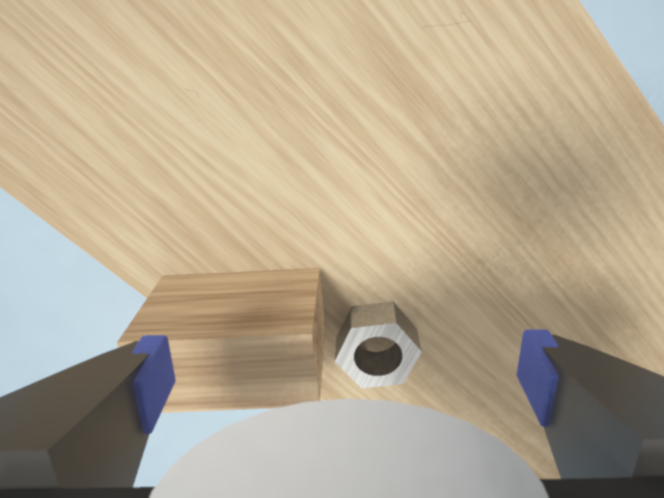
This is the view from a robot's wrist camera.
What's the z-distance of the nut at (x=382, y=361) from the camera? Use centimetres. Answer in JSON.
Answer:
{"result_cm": 23}
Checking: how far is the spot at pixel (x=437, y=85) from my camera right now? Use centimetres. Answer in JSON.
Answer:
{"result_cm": 18}
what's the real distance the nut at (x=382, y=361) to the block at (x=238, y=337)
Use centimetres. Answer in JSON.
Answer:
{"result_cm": 8}
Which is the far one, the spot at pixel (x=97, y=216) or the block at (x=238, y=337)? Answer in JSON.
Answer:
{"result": "spot at pixel (x=97, y=216)"}
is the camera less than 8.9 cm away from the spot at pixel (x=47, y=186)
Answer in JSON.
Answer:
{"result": false}
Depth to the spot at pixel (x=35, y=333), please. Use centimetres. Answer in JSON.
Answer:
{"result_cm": 24}
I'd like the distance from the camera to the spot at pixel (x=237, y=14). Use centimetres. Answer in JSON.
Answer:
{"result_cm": 17}
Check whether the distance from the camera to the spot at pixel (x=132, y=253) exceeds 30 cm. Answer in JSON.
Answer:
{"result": false}
